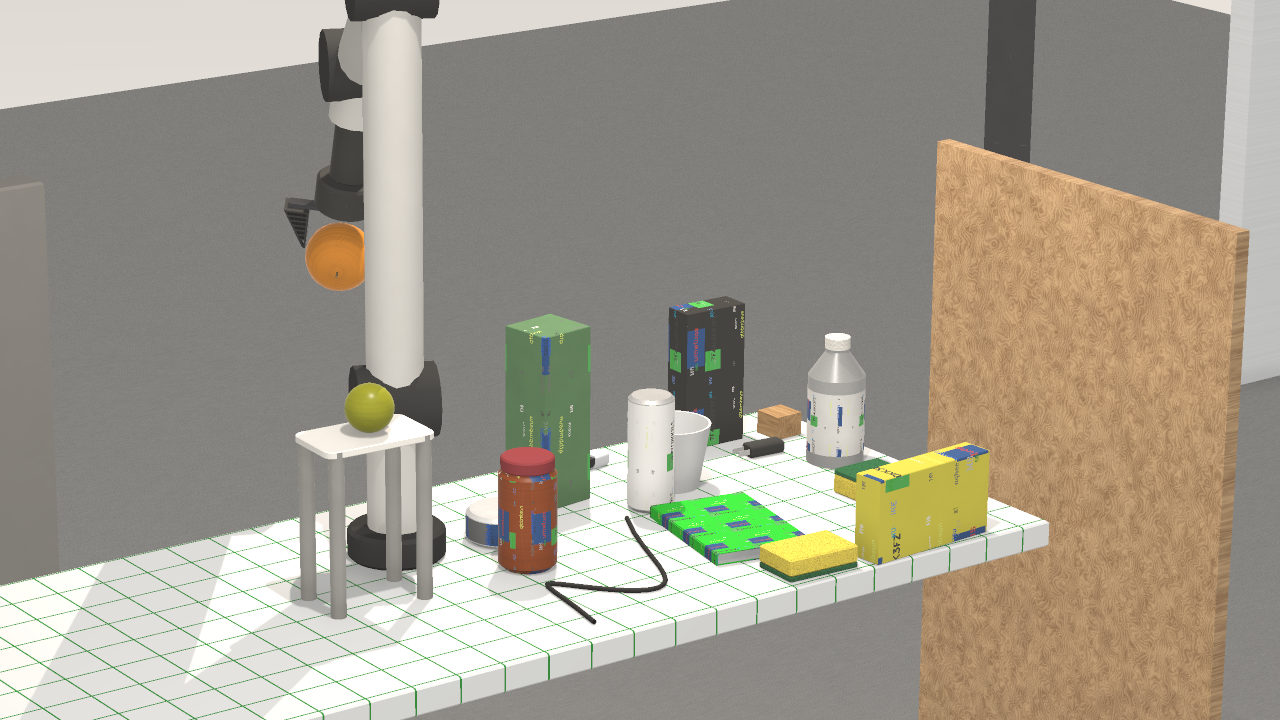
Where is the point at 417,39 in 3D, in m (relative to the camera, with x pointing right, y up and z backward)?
(-0.232, 0.335, -3.957)

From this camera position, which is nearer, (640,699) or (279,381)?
(640,699)

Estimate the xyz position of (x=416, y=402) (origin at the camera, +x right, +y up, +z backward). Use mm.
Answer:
(-240, -46, -4061)

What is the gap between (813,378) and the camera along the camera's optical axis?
4420mm

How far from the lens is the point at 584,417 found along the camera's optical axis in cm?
429.4

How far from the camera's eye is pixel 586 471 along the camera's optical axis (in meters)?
4.316

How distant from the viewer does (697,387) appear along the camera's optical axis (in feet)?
14.691

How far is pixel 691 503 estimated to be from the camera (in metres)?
4.276

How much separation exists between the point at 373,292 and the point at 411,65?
252 mm

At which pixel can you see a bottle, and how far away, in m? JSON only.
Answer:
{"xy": [835, 406], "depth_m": 4.414}

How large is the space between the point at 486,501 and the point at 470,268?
131.57 inches

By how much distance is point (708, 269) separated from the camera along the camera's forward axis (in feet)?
24.744

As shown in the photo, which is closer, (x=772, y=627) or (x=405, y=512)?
(x=405, y=512)

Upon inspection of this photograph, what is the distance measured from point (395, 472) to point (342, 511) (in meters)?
0.120

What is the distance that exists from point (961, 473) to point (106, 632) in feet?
3.141

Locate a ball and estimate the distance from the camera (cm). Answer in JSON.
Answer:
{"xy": [369, 407], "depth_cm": 393.8}

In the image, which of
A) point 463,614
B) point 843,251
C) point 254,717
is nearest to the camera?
point 254,717

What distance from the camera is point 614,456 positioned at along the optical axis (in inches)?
176.10

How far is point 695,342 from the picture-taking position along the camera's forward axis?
445.9 cm
